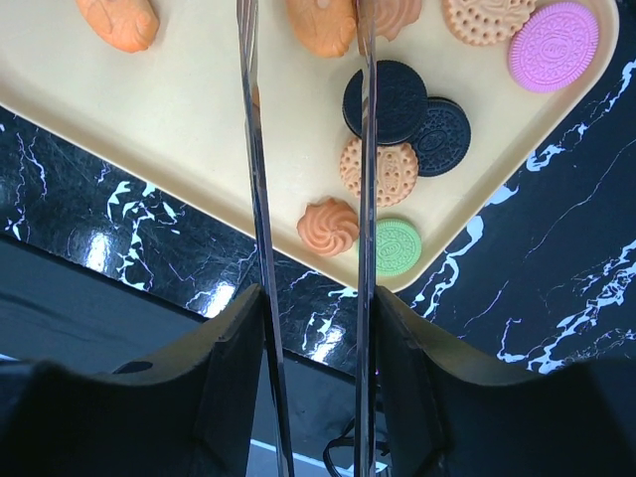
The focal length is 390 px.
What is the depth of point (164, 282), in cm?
30.1
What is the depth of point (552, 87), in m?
0.216
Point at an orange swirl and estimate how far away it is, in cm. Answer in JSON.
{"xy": [328, 228], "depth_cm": 25.7}
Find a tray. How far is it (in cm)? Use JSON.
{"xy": [157, 111], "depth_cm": 23.3}
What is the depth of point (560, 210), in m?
0.267
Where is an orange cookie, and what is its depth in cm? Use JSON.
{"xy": [480, 22], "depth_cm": 19.8}
